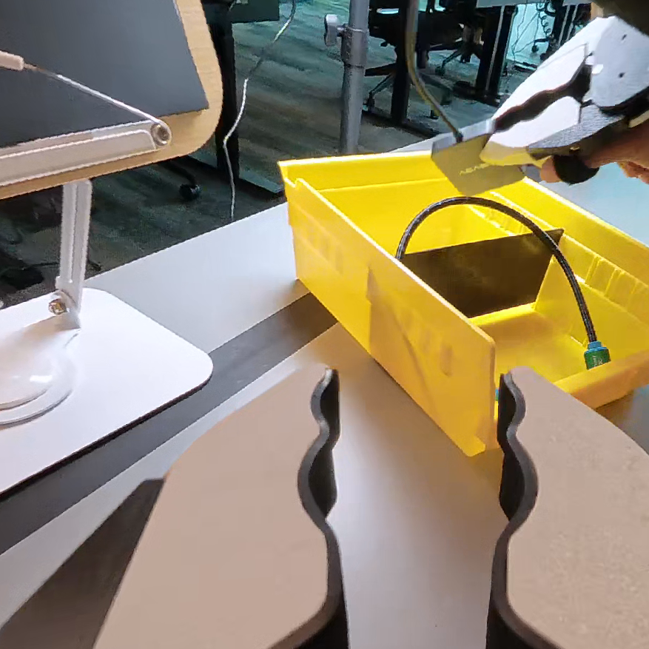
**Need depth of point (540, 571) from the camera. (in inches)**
Approximately 2.8 inches

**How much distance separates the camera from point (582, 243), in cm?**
Approximately 49.9 centimetres

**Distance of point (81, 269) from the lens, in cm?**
Approximately 45.1 centimetres

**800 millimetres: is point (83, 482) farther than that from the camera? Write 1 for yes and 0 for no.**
0

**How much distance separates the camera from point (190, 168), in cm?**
Approximately 270.0 centimetres

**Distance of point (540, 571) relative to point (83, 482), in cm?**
Approximately 34.4 centimetres

